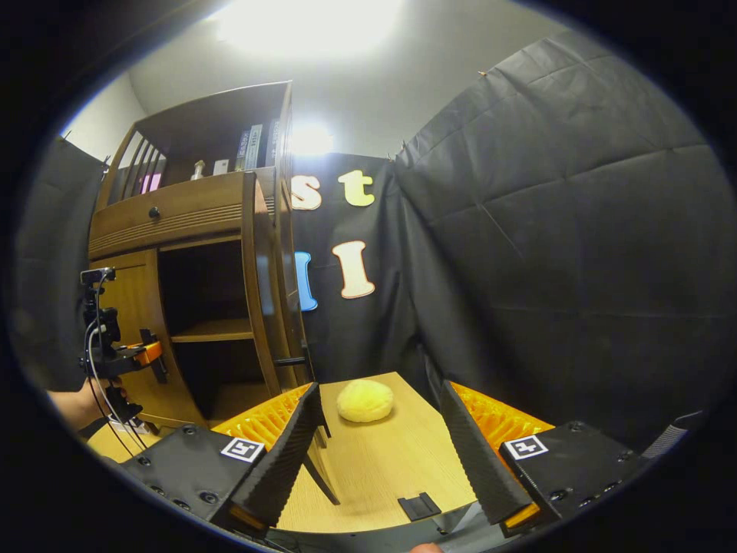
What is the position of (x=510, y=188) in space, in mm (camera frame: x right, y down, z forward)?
(417, -299, 599)

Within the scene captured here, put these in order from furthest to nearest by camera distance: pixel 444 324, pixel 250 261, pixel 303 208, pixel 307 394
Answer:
pixel 303 208 → pixel 444 324 → pixel 250 261 → pixel 307 394

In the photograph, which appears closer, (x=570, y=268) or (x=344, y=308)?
(x=570, y=268)

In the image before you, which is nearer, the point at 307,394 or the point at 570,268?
the point at 307,394

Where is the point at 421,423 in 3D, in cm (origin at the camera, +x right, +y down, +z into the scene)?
(14.7, 47.5, 57.5)

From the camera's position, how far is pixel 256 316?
0.624 feet

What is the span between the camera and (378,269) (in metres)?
1.381

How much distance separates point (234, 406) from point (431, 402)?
89.6 cm

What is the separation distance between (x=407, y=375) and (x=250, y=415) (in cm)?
133.7

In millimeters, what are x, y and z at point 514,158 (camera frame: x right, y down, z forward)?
(427, -403, 560)

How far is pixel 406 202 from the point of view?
1360 millimetres

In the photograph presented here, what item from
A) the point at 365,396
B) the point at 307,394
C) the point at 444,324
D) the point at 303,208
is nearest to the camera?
the point at 307,394

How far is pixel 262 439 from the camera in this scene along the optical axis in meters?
0.075

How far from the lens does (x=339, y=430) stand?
1.946 ft

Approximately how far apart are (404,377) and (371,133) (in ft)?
6.094

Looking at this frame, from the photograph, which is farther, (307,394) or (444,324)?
(444,324)

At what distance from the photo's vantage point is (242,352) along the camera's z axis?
2.599 feet

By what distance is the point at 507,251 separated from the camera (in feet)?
2.133

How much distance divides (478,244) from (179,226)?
0.868 metres

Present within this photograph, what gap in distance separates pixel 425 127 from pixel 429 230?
26.12 inches

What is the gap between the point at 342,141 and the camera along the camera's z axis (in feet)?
4.739

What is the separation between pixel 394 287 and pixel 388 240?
0.318 metres

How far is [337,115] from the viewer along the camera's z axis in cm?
139.4
